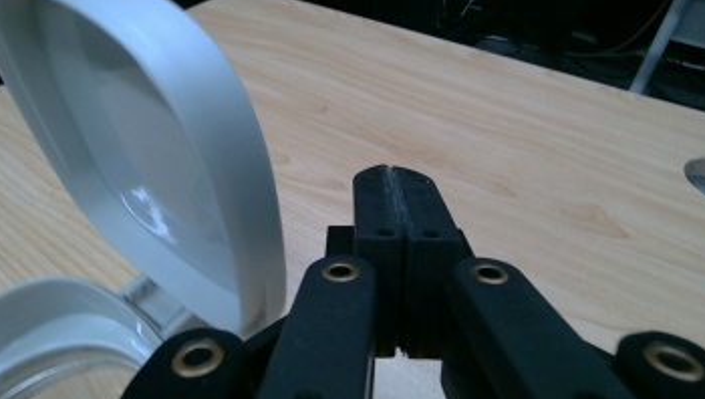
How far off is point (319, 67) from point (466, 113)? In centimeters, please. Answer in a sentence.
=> The estimated distance from point (319, 67) to point (466, 113) is 14.6 cm.
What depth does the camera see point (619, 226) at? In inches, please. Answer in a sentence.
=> From where the picture was taken, point (619, 226) is about 10.6 in away.
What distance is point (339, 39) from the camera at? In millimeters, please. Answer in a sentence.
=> From where the picture was taken, point (339, 39) is about 446 mm away.
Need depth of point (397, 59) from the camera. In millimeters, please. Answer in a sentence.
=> The distance between the lens and point (397, 59) is 416 mm.
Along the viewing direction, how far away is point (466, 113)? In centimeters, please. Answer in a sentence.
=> From where the picture was taken, point (466, 113) is about 35.2 cm away.
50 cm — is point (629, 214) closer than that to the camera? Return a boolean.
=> True
